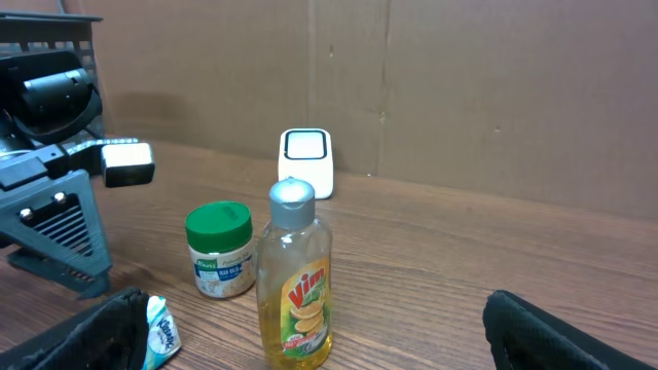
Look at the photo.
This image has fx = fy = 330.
If the end effector should aim straight at the small teal packet, what in-plane move is needed? Reply in plain English.
Just 13.7 cm to the left and 16.6 cm down.

I wonder which is closer to the gripper fingertips, the yellow bottle or the green-lidded jar at (x=218, y=222). Reply in plain English.
Pretty sure it's the yellow bottle.

what depth is the small teal packet at
Reply in plain English.
About 27.5 cm.

